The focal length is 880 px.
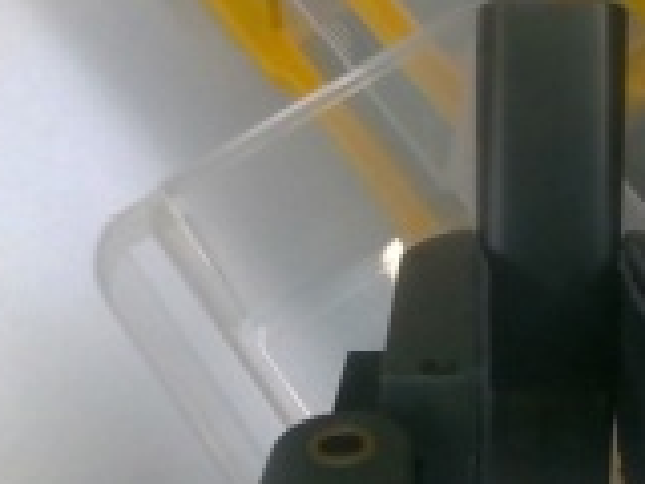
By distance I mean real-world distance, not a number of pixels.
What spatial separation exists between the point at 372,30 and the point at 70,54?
0.581 feet

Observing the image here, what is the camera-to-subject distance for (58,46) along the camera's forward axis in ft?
1.27

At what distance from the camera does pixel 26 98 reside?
377 millimetres

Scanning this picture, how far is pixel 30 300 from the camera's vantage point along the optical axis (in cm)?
34.6

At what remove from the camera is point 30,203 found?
360 millimetres

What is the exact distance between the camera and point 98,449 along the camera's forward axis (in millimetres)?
325

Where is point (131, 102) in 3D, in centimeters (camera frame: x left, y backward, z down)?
(7.6, -37.5, -5.7)

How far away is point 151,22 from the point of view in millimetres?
389

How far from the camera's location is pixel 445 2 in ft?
0.69

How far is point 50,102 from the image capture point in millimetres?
376

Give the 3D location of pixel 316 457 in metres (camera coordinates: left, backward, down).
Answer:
(0.000, -0.070, 0.017)
